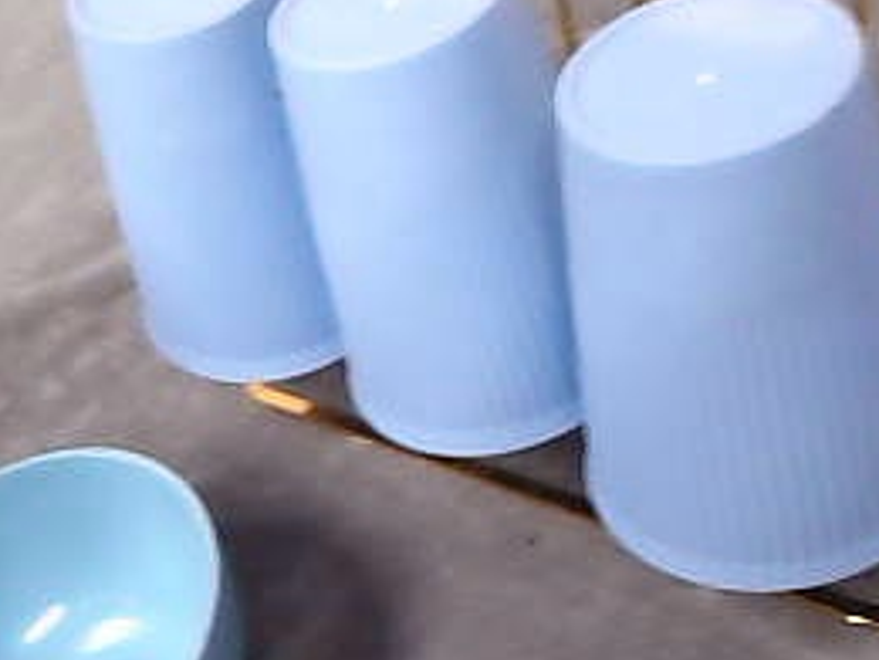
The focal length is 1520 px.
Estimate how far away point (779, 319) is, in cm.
28.7
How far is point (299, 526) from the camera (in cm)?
45.0
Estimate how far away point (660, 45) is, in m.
0.29
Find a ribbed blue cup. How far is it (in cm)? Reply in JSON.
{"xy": [772, 418], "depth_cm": 30.0}
